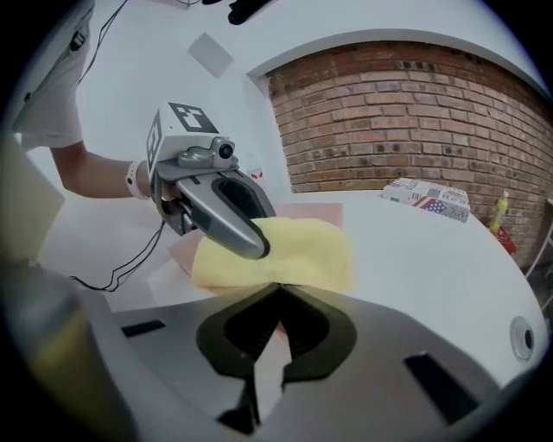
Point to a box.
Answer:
[428,199]

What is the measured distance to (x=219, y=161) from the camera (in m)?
0.142

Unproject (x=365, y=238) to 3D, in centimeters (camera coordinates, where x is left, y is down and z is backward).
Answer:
(-16.4, 3.6, -22.4)

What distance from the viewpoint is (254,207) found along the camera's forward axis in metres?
0.146

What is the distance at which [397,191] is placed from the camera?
0.304 meters

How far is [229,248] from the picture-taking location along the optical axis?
0.374 feet

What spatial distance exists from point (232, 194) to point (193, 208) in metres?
0.057

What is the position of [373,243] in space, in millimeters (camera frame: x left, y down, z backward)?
(-171, 42, -208)

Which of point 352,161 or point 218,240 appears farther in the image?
point 352,161

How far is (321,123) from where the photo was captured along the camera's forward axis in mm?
553

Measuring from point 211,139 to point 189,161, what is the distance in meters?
0.039

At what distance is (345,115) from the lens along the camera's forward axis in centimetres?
48.4

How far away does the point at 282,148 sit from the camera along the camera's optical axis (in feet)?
2.334

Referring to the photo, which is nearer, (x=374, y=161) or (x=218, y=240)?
(x=218, y=240)

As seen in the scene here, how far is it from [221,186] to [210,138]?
2.29 inches

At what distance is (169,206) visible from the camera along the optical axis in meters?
0.124

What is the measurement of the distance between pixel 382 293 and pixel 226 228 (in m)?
0.195

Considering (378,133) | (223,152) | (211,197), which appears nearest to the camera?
(211,197)
